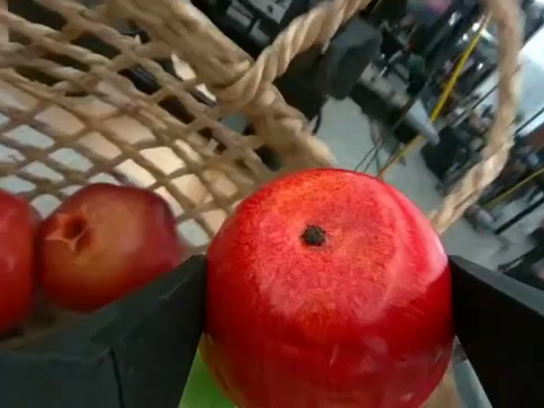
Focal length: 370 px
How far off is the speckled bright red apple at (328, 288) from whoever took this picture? 8 cm
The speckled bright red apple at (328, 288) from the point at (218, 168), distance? 16 cm
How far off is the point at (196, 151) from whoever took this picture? 23 cm
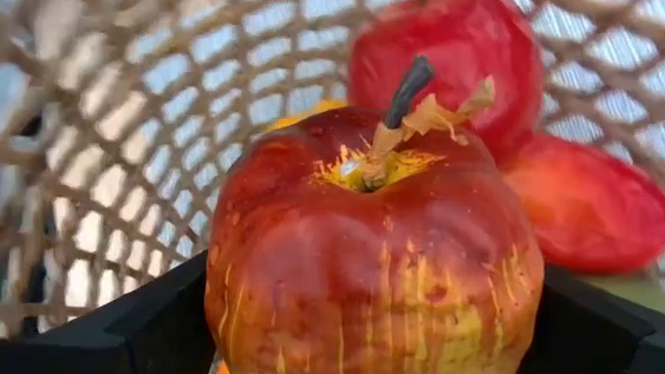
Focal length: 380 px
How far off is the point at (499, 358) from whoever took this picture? 7 cm
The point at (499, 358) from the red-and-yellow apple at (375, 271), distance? 3 cm
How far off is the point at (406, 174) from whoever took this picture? 8 cm
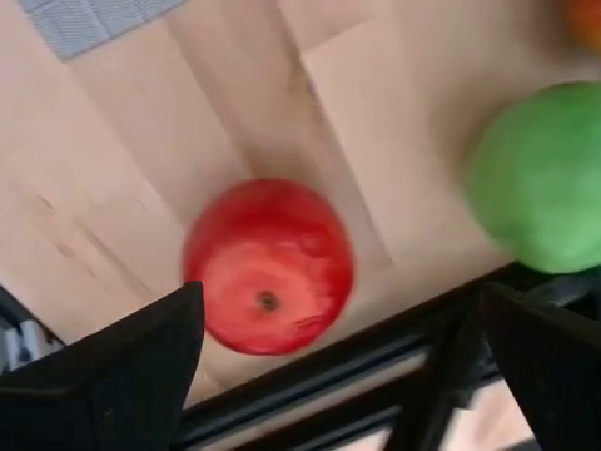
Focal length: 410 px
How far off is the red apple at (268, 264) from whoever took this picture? 17 cm
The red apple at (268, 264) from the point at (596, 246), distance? 13 cm
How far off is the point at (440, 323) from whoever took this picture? 23 cm
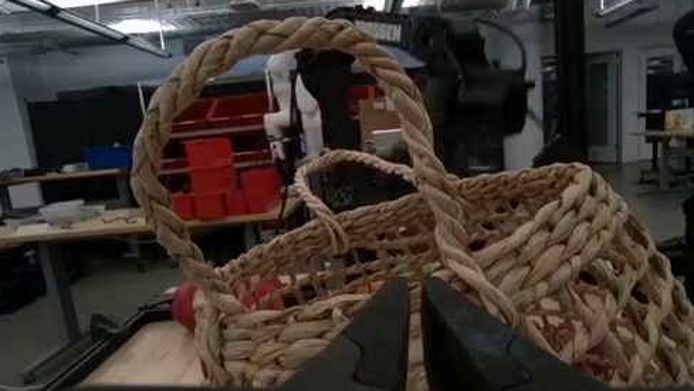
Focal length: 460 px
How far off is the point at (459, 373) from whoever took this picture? 7 cm
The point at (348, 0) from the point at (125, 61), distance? 227 cm
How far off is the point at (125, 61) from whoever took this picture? 475 cm
